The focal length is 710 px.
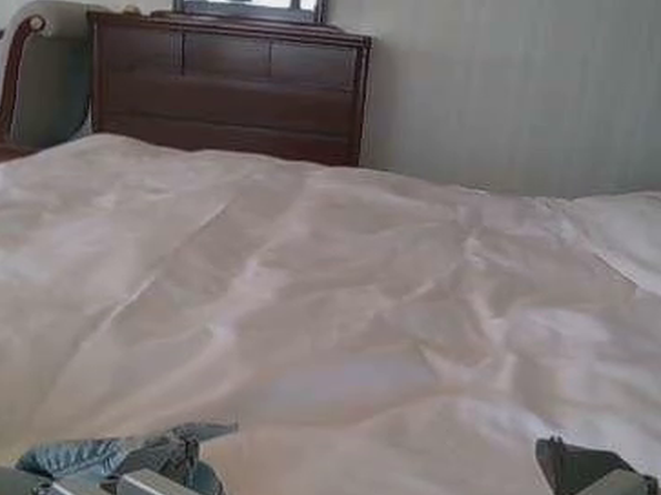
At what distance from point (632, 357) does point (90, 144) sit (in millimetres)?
1129

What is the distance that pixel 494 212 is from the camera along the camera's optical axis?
137.6 centimetres

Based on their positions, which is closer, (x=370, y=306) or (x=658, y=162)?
(x=370, y=306)

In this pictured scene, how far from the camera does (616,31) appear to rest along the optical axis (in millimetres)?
3266

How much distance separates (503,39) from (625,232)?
7.815 feet

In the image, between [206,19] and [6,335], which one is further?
[206,19]

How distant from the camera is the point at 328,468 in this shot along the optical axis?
495mm

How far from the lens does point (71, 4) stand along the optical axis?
9.617 feet

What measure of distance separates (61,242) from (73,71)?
8.308 ft

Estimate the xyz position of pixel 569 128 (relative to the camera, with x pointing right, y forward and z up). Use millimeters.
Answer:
(1130, 3400, 563)

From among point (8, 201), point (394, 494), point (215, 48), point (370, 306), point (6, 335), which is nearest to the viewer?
point (394, 494)

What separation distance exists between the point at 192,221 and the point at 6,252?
24.7 cm

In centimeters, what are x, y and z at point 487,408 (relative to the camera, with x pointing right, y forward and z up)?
(13.1, 58.8, -13.5)

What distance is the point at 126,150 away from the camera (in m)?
1.45

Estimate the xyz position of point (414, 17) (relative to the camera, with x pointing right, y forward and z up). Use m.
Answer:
(0.384, 3.326, 1.054)

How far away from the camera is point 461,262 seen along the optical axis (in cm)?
101.4

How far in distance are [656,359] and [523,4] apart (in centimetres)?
291.3

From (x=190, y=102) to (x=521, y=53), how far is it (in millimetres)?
1527

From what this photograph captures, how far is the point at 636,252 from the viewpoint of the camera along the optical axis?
1.05 metres

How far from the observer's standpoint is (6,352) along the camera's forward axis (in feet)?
1.94

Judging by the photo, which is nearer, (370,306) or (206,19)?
(370,306)

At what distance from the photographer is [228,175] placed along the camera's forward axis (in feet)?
4.37

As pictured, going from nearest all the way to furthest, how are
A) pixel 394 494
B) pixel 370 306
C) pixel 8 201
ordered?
1. pixel 394 494
2. pixel 370 306
3. pixel 8 201
